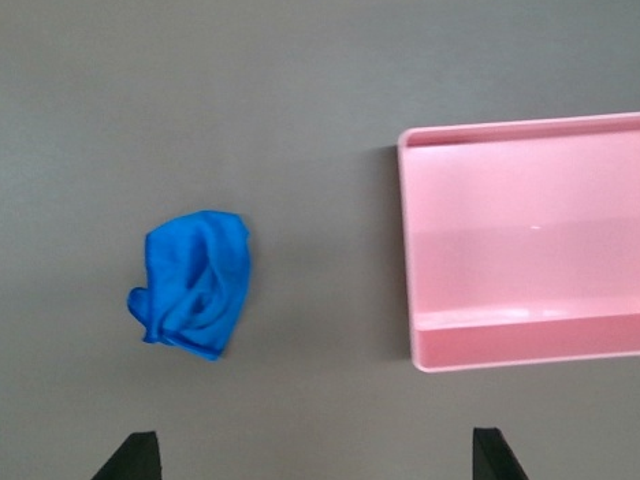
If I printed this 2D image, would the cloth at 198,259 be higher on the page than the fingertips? Yes.
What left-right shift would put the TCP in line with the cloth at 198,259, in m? Left: 0.152 m.
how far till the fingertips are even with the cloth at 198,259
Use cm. 41.6 cm.
